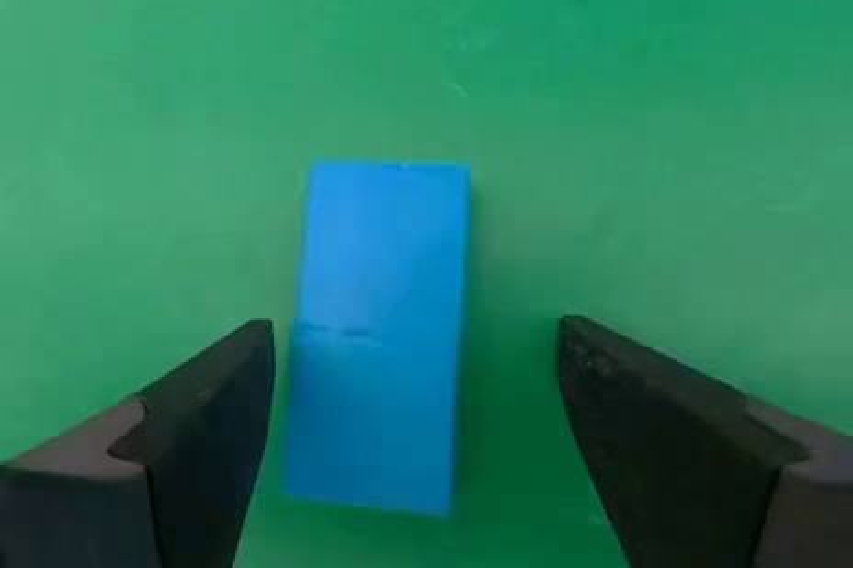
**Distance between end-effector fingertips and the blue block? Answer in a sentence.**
The gap between the jaw tips and the blue block is about 0.9 cm.

